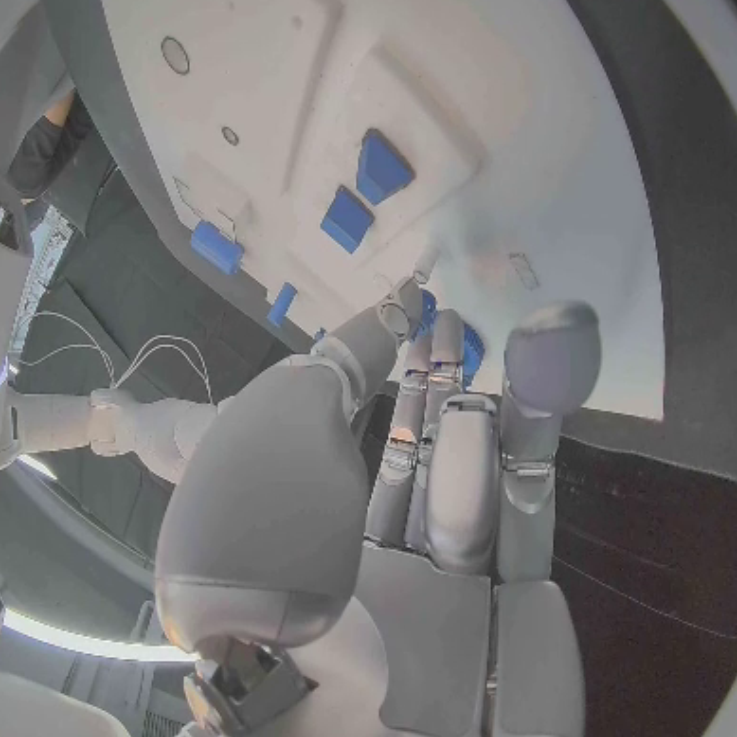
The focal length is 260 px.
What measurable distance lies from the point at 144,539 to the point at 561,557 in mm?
1754

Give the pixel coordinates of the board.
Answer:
(539, 112)

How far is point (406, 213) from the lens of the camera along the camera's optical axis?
115mm

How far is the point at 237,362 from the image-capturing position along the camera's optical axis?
1.202 meters

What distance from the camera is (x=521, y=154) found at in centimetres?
7.1

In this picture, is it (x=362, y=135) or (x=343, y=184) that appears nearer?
(x=362, y=135)

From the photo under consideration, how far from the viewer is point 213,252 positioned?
262 mm

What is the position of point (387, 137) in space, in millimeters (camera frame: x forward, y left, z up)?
(88, -8, 74)

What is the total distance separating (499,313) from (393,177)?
0.300 ft

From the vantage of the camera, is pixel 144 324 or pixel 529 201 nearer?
pixel 529 201

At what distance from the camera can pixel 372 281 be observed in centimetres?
19.1

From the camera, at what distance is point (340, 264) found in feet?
0.637

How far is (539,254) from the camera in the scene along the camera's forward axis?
0.099m

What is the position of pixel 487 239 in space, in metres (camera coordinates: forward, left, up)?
(0.110, -0.057, 0.050)

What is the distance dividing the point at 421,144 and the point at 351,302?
156 mm

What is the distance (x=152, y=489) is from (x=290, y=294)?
4.677 ft

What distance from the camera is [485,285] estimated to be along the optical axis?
5.22 inches

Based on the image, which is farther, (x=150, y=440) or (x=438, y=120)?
(x=150, y=440)
